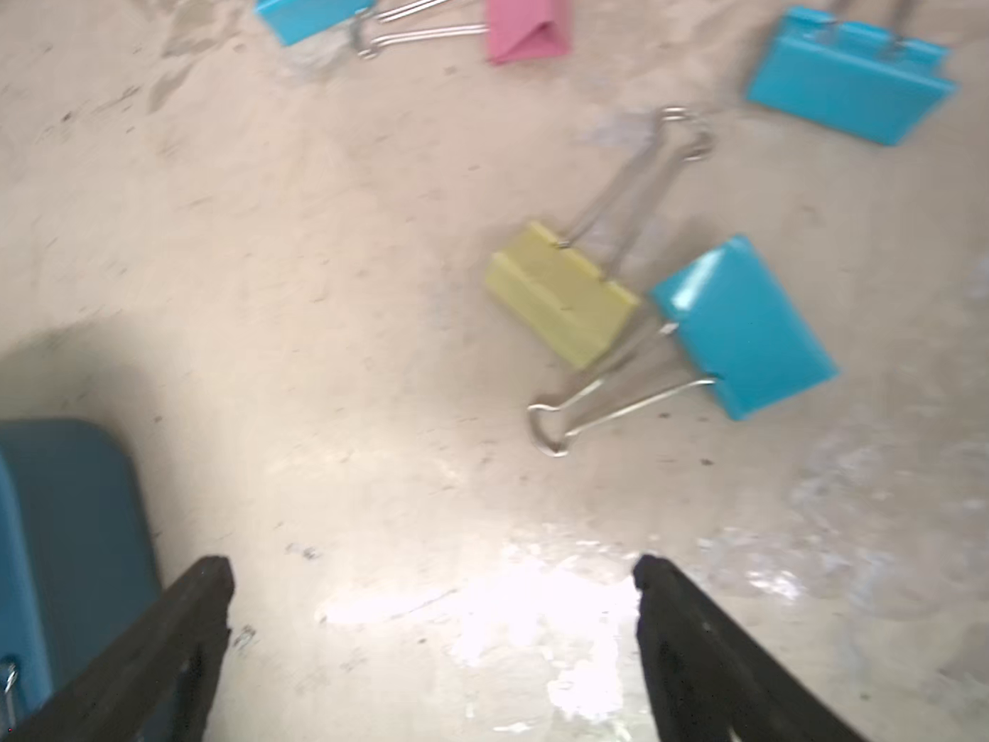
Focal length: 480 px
Carrying the pale yellow folding binder clip at pixel (565, 296) to the blue binder clip at pixel (849, 77) means a horizontal move to the right in the frame.
The answer for where the blue binder clip at pixel (849, 77) is vertically in the image relative to the pale yellow folding binder clip at pixel (565, 296) is up.
